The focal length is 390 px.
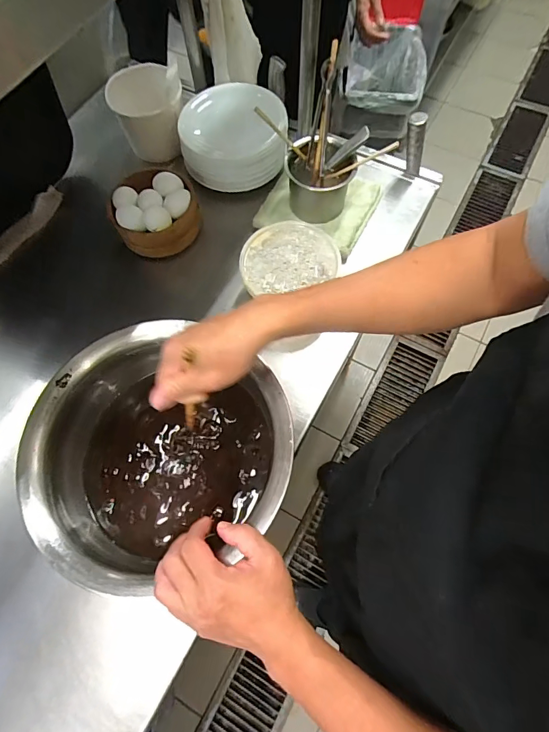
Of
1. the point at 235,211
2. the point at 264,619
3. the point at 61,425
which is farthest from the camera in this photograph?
the point at 235,211

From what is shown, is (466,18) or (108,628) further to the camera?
(466,18)

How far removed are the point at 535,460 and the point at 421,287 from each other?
19.1 centimetres

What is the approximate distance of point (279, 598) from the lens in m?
0.358

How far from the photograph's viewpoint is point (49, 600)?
51.7 cm

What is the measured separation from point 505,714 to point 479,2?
279.2cm

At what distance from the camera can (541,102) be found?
204.8 cm

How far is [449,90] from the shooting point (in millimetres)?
2012

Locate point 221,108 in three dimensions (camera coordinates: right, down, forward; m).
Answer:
(-0.090, -0.441, 0.674)

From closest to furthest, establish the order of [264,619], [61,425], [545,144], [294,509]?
[264,619] < [61,425] < [294,509] < [545,144]

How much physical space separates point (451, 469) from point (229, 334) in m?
0.218

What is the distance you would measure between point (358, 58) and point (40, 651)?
1781mm

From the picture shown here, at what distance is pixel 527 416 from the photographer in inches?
9.24

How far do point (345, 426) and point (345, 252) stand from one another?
86.4 centimetres

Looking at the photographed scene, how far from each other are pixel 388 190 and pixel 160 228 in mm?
426

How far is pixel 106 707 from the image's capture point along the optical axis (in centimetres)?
46.9

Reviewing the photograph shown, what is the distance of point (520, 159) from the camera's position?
1.898 meters

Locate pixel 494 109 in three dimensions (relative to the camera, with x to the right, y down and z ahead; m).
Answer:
(1.109, -1.297, 1.989)

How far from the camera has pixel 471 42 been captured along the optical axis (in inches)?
82.74

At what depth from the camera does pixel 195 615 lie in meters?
0.351

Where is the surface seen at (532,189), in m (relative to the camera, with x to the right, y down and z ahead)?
(1.198, -0.821, 1.829)

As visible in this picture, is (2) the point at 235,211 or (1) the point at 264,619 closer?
(1) the point at 264,619

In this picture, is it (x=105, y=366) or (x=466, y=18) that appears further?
(x=466, y=18)
